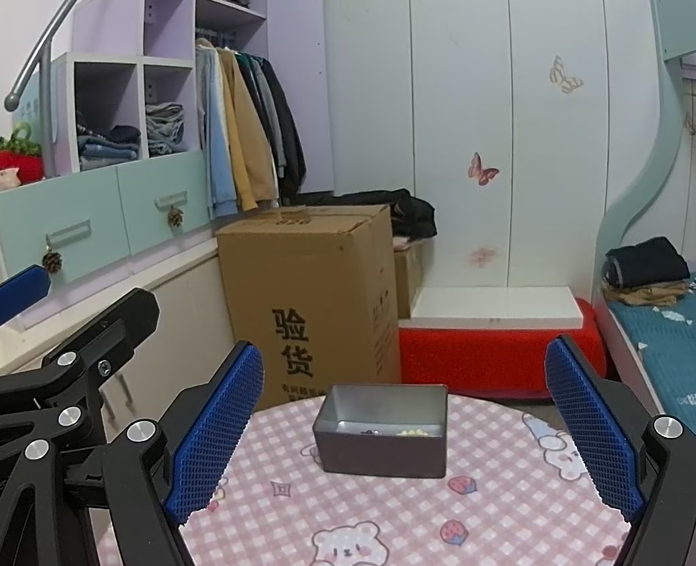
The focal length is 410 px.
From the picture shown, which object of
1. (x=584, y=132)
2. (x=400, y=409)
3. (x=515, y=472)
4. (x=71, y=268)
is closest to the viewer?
(x=515, y=472)

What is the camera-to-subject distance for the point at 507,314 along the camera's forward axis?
145.4 centimetres

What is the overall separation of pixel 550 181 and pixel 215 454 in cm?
168.9

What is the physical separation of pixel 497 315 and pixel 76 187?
142.1 cm

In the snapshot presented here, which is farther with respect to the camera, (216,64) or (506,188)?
(506,188)

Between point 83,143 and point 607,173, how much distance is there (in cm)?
180.6

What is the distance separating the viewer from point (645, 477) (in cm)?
6.0

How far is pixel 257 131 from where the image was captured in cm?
134.1

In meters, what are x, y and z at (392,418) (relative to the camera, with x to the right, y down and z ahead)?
(0.055, 0.179, 0.520)

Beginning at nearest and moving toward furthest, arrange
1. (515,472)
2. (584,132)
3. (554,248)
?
1. (515,472)
2. (584,132)
3. (554,248)

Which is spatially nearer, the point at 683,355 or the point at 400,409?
the point at 400,409

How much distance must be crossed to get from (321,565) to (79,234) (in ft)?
2.906

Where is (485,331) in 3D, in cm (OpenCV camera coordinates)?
(49.4, 18.4, 143.5)

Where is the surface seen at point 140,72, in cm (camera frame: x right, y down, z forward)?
(-61.6, -57.3, 95.7)

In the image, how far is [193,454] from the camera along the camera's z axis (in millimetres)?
77

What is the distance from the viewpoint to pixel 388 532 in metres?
0.364

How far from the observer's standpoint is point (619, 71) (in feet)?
3.964

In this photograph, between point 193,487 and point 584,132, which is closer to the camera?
point 193,487

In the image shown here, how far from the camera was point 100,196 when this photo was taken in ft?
2.925

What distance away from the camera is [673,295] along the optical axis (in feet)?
3.878

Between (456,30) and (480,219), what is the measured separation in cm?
80.2

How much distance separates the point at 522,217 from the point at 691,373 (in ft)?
3.114

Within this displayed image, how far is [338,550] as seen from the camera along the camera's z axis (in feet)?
1.146
